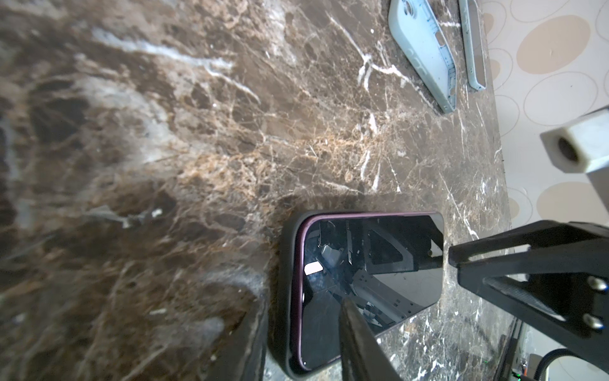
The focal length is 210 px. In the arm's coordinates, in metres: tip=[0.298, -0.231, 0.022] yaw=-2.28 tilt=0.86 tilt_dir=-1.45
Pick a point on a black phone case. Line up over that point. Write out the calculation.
Black phone case: at (285, 290)
Spot straight below the gripper: (295, 311)
Offset right in the image ≈ -0.002 m
Offset up in the image ≈ 0.008 m
Image right, in the arm's axes = (cos(yaw), sin(yaw)) = (cos(-2.28), sin(-2.28)) = (-0.651, -0.759)
Image up, in the arm's axes = (-sin(yaw), cos(yaw)) = (0.759, -0.651)
Move = offset right × image right + offset up × image up = -0.002 × (-0.651, -0.759) + 0.008 × (0.759, -0.651) = (0.007, -0.004) m
Target = tip + move = (0.298, -0.231) + (0.007, -0.004) = (0.305, -0.235) m
Length of the move = √(0.007² + (-0.004)²) = 0.008 m
Lined up already (within 0.02 m)? 0.008 < 0.02, so yes
